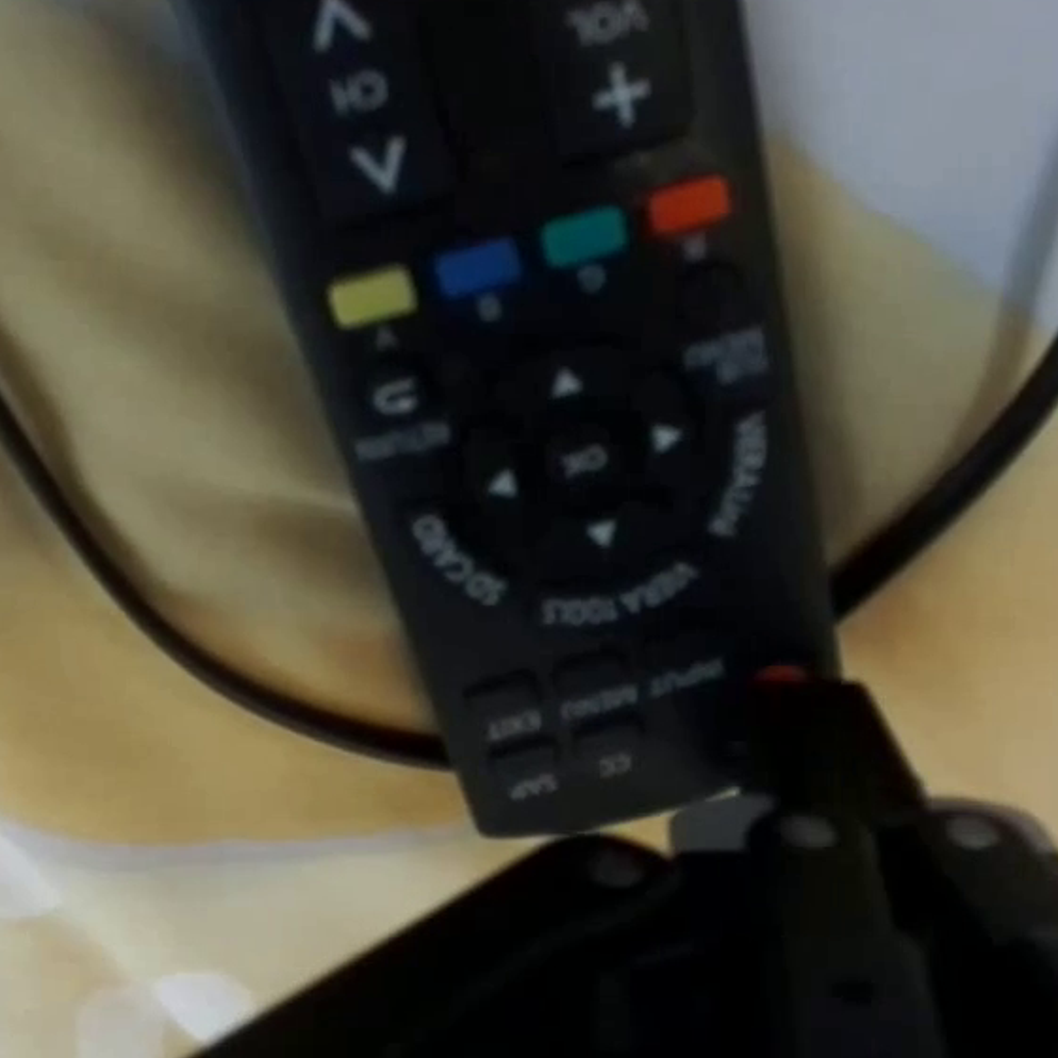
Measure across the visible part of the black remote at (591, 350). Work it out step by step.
Actual size ≈ 4.8 cm
Opposite edges: (317, 395), (783, 319)
Size in the image = √((783 − 317)² + (395 − 319)²) = 472 px
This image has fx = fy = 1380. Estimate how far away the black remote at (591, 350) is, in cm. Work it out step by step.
Distance from the camera = focal length × actual size ÷ size in the image = 1380 × 4.8 ÷ 472 = 14.0 cm
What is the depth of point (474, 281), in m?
0.134
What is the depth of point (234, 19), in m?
0.120
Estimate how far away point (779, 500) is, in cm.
15.3
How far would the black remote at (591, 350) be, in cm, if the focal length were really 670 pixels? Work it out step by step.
Distance from the camera = focal length × actual size ÷ size in the image = 670 × 4.8 ÷ 472 = 6.8 cm
